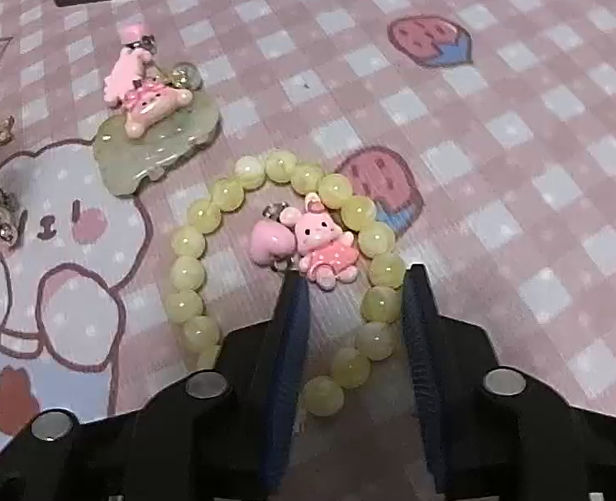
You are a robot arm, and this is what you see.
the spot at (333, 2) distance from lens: 182 mm
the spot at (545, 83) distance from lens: 154 mm
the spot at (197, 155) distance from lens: 158 mm
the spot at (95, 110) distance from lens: 173 mm
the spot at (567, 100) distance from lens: 150 mm
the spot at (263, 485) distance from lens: 71 mm
